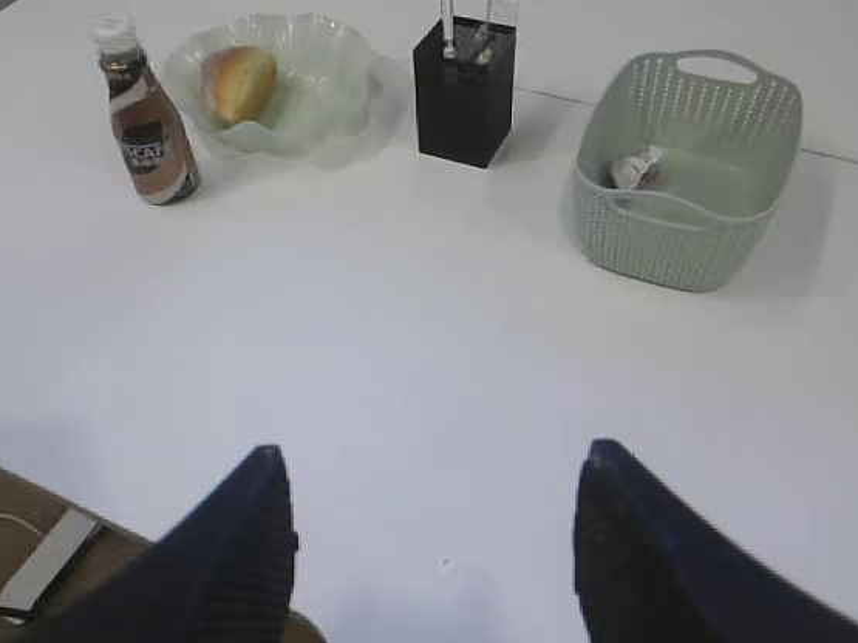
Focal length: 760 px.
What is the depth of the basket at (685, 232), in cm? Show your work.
Real span: about 15.8 cm
Edges: (586, 130), (774, 200)
Span in pixels = sqrt((774 - 586)^2 + (200 - 130)^2) = 201 px
Depth = focal length * real span / span in pixels = 760 * 15.8 / 201 = 59.7 cm
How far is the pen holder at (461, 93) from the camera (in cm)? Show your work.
Real span: about 12.9 cm
Edges: (457, 161), (466, 18)
Span in pixels = sqrt((466 - 457)^2 + (161 - 18)^2) = 143 px
Depth = focal length * real span / span in pixels = 760 * 12.9 / 143 = 68.6 cm
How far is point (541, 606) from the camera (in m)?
0.44
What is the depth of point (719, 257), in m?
0.56
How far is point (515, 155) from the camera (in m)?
0.73
